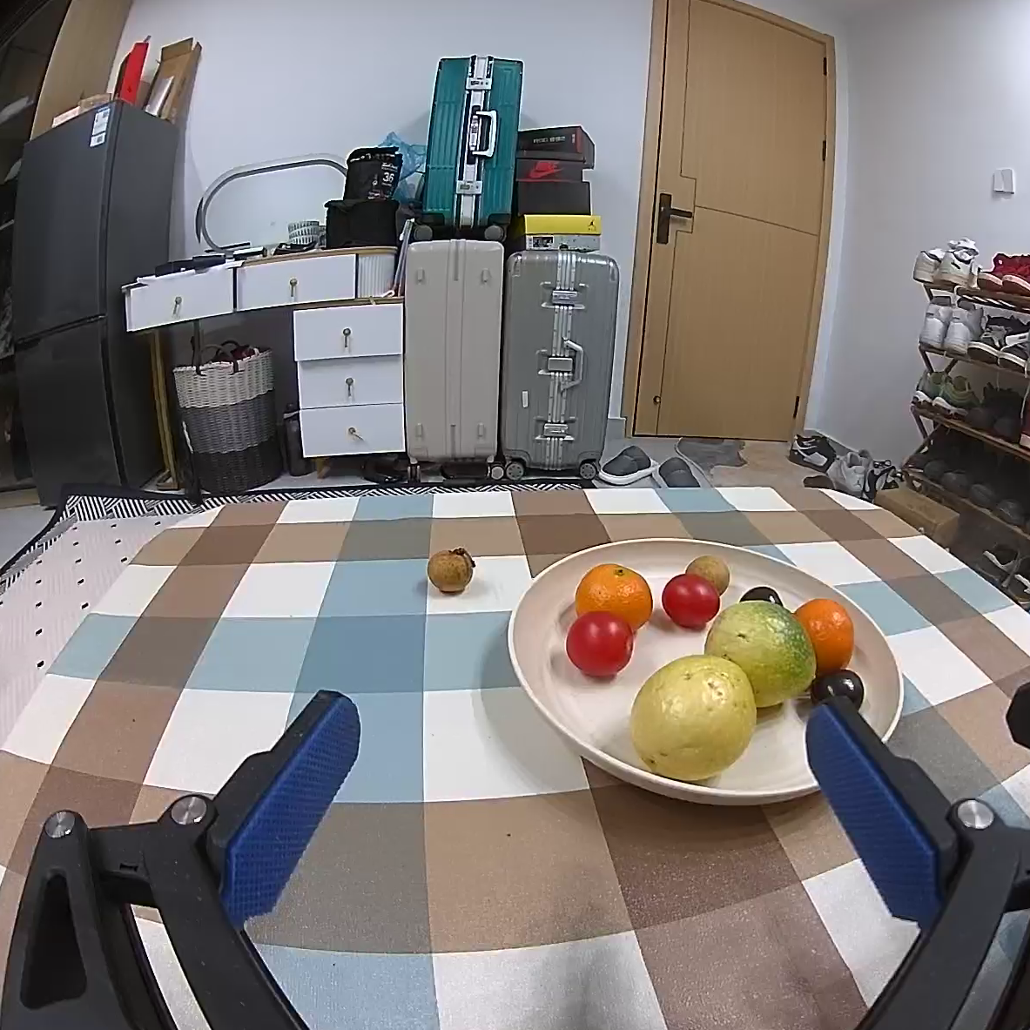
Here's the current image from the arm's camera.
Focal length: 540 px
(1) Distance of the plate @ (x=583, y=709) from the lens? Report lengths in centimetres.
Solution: ~23.5 centimetres
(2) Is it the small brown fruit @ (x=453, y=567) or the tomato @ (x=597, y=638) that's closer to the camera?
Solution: The tomato
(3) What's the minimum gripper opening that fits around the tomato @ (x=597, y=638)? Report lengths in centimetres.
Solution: ~3.1 centimetres
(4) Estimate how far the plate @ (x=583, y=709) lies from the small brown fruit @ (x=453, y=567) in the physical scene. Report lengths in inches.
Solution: ~4.7 inches
